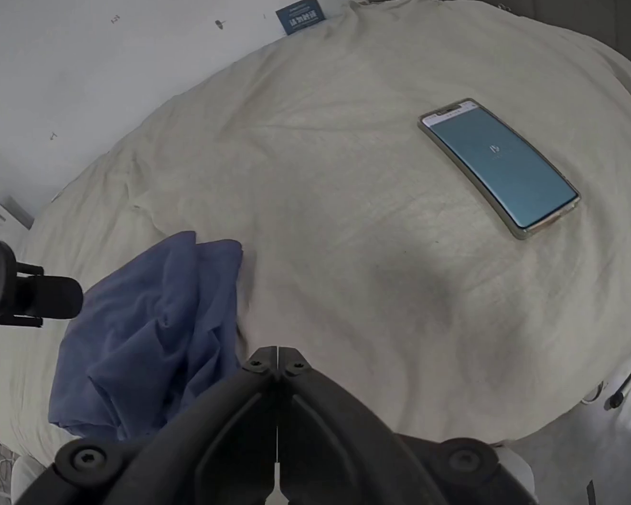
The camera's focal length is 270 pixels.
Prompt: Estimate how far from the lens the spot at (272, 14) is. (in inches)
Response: ~31 inches

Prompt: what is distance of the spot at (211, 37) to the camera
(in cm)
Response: ~79 centimeters

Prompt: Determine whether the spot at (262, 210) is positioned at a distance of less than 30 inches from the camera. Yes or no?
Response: yes

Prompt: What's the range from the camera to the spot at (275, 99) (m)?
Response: ~0.41 meters

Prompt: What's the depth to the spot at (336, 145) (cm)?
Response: ~29 centimeters

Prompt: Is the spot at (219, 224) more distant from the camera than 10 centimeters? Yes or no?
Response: yes

